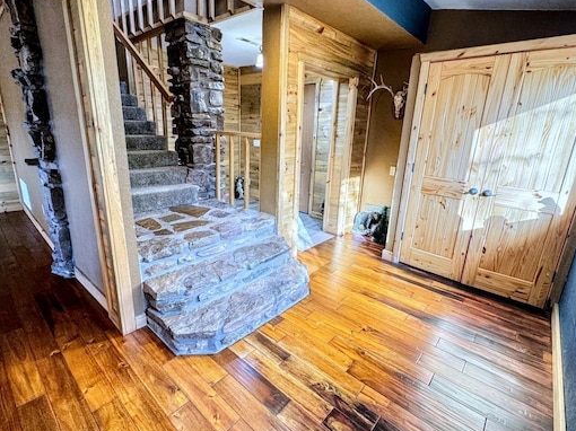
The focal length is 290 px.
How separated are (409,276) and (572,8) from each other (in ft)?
8.70

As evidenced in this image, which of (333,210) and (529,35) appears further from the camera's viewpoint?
(333,210)

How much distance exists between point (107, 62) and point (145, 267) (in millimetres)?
1296

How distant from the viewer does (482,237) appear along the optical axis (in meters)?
2.58

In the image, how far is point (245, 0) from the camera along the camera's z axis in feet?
7.49

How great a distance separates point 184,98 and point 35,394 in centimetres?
281

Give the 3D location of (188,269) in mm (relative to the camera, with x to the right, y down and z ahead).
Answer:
(-747, 401, 2165)

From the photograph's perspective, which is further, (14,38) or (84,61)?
(14,38)

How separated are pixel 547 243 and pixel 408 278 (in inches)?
44.4

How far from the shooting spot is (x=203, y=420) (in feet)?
4.78

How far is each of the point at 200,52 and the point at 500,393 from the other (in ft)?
12.5

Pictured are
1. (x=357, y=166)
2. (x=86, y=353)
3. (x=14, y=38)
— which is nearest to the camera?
(x=86, y=353)

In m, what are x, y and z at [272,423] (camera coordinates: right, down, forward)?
(-0.07, 1.03, 1.45)

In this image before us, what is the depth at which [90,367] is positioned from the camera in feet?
5.68

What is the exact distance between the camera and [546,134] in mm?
2178

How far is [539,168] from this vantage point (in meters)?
2.24

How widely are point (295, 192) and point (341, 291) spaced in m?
1.08

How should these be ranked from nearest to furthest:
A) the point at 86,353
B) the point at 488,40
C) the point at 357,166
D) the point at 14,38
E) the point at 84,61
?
the point at 84,61 < the point at 86,353 < the point at 14,38 < the point at 488,40 < the point at 357,166

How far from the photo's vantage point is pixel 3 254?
310 centimetres

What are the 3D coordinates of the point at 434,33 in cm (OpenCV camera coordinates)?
(156, -194, 303)

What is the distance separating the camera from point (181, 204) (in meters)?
3.20

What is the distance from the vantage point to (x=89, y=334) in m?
1.99

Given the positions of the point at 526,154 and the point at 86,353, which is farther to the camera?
the point at 526,154
